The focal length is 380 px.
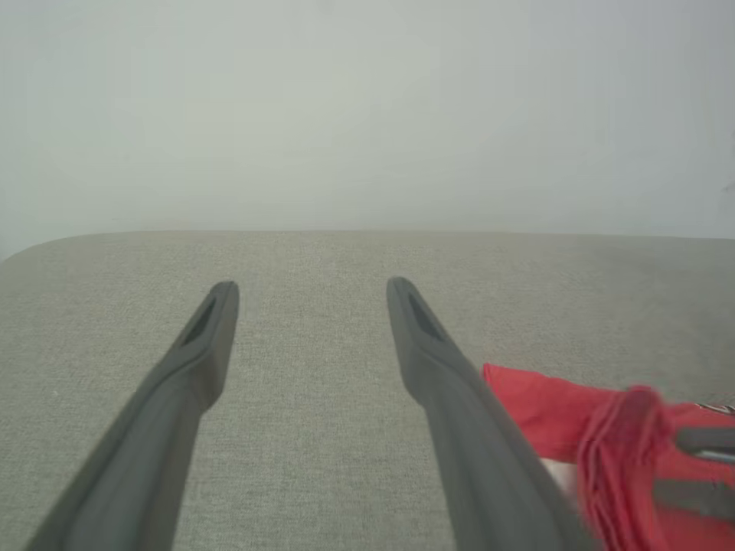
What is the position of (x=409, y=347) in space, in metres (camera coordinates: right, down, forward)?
(0.009, 0.016, 0.085)

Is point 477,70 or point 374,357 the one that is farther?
point 477,70

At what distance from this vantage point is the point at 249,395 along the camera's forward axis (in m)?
0.260

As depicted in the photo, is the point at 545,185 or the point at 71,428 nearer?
the point at 71,428

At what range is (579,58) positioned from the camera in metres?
0.562

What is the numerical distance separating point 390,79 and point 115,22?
0.396m

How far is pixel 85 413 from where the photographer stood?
0.774 ft

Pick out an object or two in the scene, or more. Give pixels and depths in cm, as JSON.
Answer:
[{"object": "garment", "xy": [546, 405], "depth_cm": 25.7}]

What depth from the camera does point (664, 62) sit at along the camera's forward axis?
578 mm

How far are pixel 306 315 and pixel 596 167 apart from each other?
0.598m

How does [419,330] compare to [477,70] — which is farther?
[477,70]

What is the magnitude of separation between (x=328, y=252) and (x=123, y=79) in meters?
0.420

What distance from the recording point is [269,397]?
26.0 centimetres

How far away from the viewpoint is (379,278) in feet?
1.278

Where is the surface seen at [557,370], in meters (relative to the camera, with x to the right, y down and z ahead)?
(0.144, 0.072, 0.301)

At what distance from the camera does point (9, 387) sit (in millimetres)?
247

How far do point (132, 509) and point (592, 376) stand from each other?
321 millimetres

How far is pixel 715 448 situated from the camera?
0.147 meters
